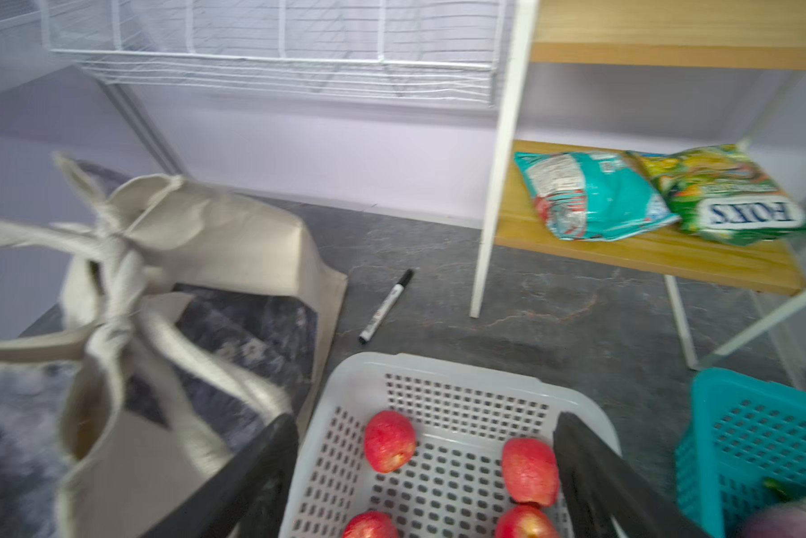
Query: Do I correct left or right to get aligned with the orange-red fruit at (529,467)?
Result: right
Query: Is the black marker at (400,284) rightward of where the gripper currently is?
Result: no
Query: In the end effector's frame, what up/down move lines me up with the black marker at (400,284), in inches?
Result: down 6.6 in
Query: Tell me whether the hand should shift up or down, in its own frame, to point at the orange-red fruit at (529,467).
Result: down
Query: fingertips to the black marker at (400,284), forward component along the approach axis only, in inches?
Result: 14.0 in
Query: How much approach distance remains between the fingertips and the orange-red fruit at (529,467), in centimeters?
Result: 10.5 cm
